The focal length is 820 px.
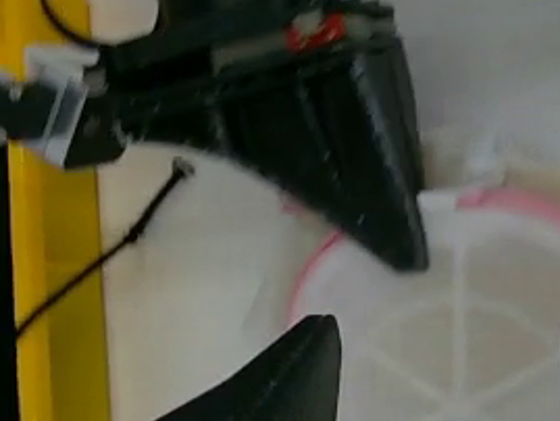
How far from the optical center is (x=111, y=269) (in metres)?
0.511

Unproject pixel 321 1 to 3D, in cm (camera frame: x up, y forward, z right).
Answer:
(6.8, 26.8, 1.4)

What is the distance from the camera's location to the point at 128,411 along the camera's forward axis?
0.494 metres

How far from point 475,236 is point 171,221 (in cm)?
23.9

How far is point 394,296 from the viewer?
0.301 m

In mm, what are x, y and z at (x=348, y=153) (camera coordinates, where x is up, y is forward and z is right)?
(20, 287, 24)

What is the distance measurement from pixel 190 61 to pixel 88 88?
0.041m

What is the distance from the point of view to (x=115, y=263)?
20.06 inches

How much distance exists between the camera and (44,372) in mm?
456

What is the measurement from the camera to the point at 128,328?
1.637 ft

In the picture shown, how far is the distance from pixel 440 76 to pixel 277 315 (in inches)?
5.92

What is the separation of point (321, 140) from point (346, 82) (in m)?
0.024

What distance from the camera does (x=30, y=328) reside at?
0.458 meters

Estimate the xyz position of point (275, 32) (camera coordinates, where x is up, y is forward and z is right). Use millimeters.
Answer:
(58, 271, -1)

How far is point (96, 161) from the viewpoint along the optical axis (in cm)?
36.6

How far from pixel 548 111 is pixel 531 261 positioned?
10.4 cm

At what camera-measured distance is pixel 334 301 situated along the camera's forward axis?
0.314m
